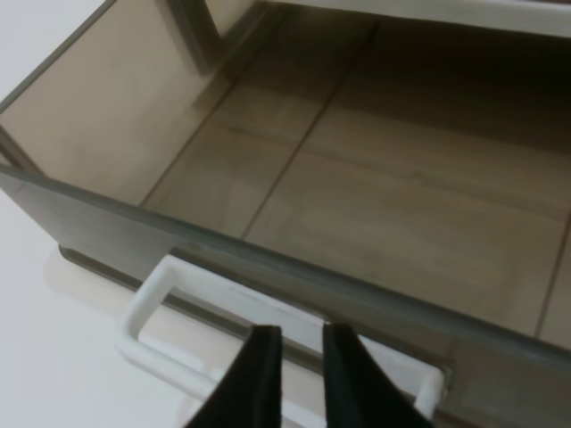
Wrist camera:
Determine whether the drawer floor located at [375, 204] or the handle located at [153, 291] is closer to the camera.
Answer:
The handle
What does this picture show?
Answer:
It shows an open, empty drawer with a pale handle on its front, seen from above with dark gripper fingers at the bottom edge.
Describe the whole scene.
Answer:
A greyish-beige drawer is pulled open, and the part of its inside that can be seen is empty. A pale, bar-shaped handle sticks out from its front, with a plain, light surface to the left. Two dark gripper fingers reach in from the bottom of the view, in front of the handle.
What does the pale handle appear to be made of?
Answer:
Probably plastic or painted metal
